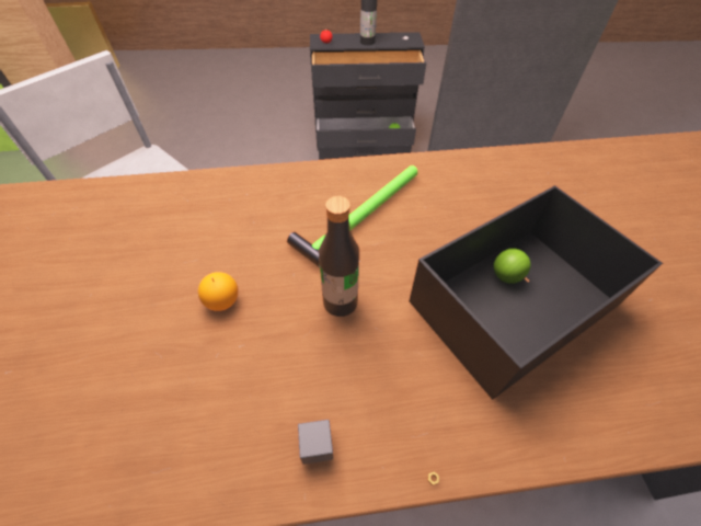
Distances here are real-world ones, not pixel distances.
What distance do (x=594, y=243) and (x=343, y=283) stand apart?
431mm

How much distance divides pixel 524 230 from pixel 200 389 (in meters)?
0.62

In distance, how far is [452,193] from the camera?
33.33 inches

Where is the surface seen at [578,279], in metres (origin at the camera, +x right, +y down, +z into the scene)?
(0.407, 0.030, 0.710)

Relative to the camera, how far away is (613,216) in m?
0.81

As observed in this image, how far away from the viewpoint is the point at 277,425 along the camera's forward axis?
0.56 meters

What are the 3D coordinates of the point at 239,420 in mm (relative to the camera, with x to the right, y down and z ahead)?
(-157, 223, 564)

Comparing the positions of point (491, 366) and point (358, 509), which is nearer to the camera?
point (358, 509)

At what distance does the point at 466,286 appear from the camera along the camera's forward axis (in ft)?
2.30

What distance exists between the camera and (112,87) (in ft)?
4.85

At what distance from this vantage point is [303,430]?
0.52 metres

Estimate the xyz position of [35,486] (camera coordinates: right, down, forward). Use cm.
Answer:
(-40.6, 28.7, 51.3)

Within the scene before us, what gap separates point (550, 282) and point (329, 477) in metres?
0.49

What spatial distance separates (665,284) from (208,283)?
79.0cm

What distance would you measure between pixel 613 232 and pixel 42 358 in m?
0.92

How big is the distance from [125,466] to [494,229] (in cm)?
64.3

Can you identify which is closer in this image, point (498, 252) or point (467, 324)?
point (467, 324)

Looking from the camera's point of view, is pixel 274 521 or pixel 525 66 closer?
pixel 274 521

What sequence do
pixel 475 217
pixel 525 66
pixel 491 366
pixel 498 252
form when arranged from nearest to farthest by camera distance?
pixel 491 366
pixel 498 252
pixel 475 217
pixel 525 66

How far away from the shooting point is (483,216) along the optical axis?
2.646ft

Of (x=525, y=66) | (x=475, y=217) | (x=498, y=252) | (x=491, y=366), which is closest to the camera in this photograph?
(x=491, y=366)

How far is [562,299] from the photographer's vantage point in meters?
0.69

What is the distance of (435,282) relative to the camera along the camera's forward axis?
1.888 feet
